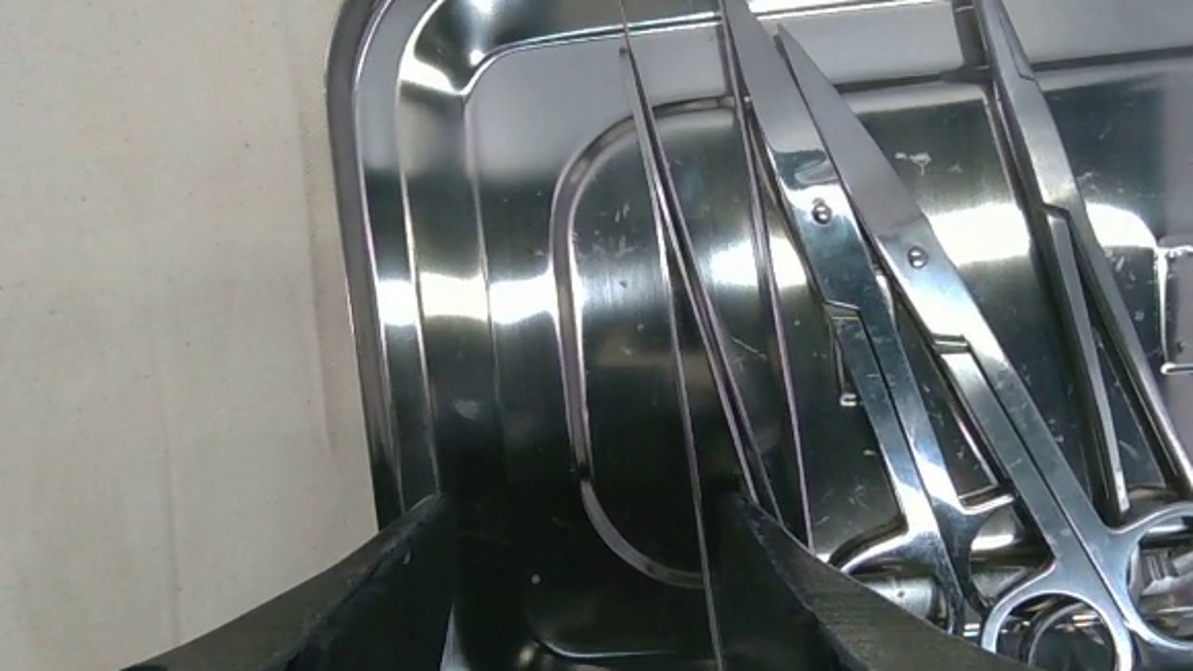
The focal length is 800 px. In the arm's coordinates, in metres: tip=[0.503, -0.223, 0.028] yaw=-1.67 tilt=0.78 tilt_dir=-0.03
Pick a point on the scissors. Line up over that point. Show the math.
Scissors: pixel (1093, 550)
Where the gripper would land: (591, 498)
Offset right in the image ~ 0.092 m
Offset up in the image ~ -0.007 m
Image right, in the arm's axes = (cos(yaw), sin(yaw)) = (cos(-1.67), sin(-1.67)) = (-0.099, -0.995)
Image up, in the arm's axes = (-sin(yaw), cos(yaw)) = (0.995, -0.099)
Move = offset right * image right + offset up * image up = 0.092 * (-0.099, -0.995) + (-0.007) * (0.995, -0.099) = (-0.016, -0.091) m
Goal = tip + move = (0.503, -0.223) + (-0.016, -0.091) = (0.487, -0.314) m
Length of the move = sqrt((-0.016)**2 + (-0.091)**2) = 0.092 m
Lined up before the move (within 0.02 m)? 0.092 >= 0.02, so no
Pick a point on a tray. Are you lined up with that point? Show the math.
Tray: pixel (507, 293)
Where the gripper would land: (591, 498)
Offset right in the image ~ -0.016 m
Offset up in the image ~ 0.040 m
Image right, in the arm's axes = (cos(yaw), sin(yaw)) = (cos(-1.67), sin(-1.67)) = (-0.099, -0.995)
Image up, in the arm's axes = (-sin(yaw), cos(yaw)) = (0.995, -0.099)
Move = offset right * image right + offset up * image up = -0.016 * (-0.099, -0.995) + 0.040 * (0.995, -0.099) = (0.041, 0.012) m
Goal = tip + move = (0.503, -0.223) + (0.041, 0.012) = (0.544, -0.211) m
Length of the move = sqrt(0.041**2 + 0.012**2) = 0.043 m
Lined up (within 0.02 m)? 0.043 >= 0.02, so no
